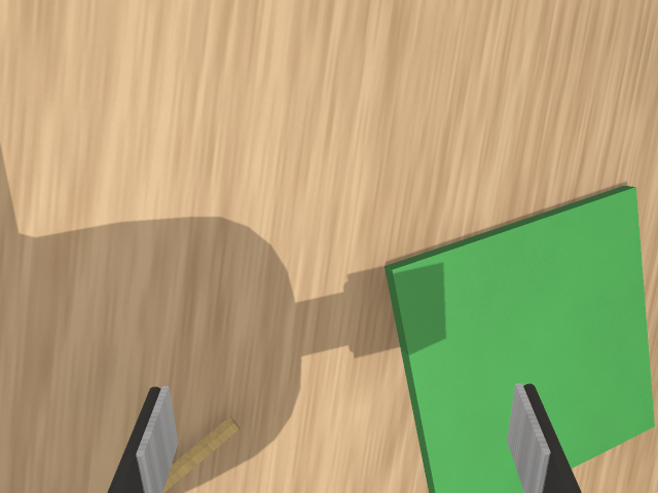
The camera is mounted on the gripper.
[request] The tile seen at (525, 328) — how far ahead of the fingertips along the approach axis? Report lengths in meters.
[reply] 0.062
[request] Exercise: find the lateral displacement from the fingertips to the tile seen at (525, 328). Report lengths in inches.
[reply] right 2.5
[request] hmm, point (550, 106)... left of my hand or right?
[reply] right
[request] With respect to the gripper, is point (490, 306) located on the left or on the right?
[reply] right
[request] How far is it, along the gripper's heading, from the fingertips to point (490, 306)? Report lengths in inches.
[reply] 2.3
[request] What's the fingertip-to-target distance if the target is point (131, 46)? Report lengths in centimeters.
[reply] 10.3
